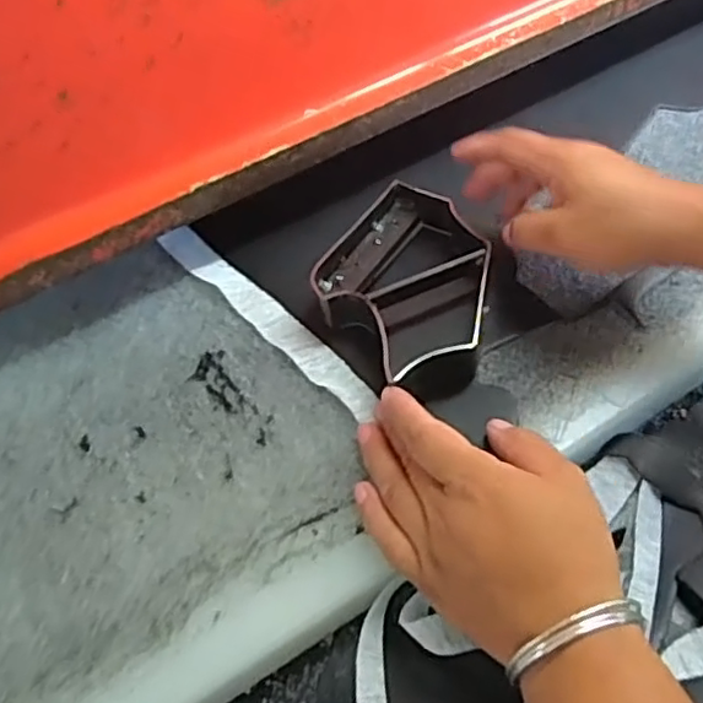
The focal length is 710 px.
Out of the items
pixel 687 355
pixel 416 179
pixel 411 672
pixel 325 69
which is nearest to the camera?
pixel 411 672

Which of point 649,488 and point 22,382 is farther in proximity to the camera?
point 22,382

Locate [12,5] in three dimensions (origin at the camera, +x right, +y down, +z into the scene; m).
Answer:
(-0.164, -0.170, 0.352)

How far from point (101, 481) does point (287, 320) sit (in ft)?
0.450

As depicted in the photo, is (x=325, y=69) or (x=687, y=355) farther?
(x=325, y=69)

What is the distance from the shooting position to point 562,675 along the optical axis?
0.289m

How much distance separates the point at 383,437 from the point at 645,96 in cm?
36.1

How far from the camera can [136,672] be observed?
357 mm

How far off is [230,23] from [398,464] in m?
0.268

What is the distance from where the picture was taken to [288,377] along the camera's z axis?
440mm

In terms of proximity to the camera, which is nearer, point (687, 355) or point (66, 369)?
point (687, 355)

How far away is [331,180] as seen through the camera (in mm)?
519

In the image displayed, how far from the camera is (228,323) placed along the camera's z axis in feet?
1.534

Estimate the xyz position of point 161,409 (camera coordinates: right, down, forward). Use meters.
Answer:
(-0.109, 0.031, 0.440)

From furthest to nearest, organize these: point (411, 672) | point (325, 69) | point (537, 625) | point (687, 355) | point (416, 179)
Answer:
point (416, 179)
point (325, 69)
point (687, 355)
point (411, 672)
point (537, 625)

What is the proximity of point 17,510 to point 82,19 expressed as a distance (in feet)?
0.855

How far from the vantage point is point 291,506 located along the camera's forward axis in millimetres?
393

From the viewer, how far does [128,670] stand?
14.10 inches

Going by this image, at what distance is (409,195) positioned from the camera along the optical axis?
0.472m

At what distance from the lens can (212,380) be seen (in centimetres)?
44.5

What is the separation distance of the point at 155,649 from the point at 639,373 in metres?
0.286

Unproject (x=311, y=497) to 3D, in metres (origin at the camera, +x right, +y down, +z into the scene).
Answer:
(-0.019, 0.075, 0.393)

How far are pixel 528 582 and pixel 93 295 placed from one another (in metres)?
0.348
